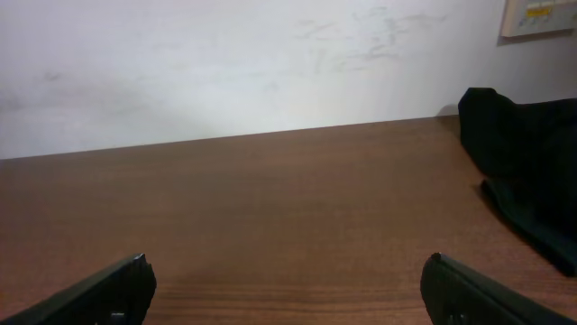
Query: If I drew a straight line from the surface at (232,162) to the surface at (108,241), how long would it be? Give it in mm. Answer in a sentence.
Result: As the crow flies, the surface at (232,162) to the surface at (108,241) is 230 mm.
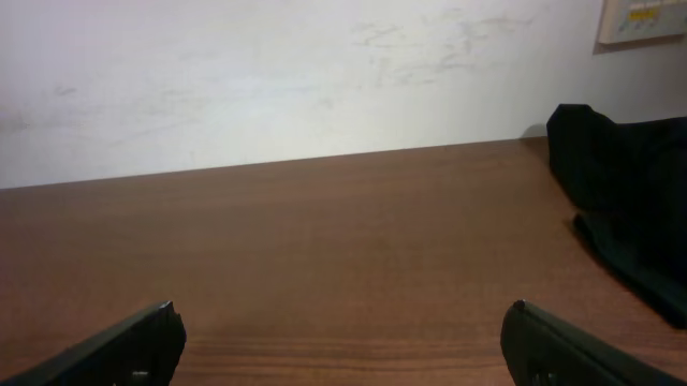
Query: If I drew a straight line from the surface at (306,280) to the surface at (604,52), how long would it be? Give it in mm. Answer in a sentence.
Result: As the crow flies, the surface at (306,280) to the surface at (604,52) is 565 mm.
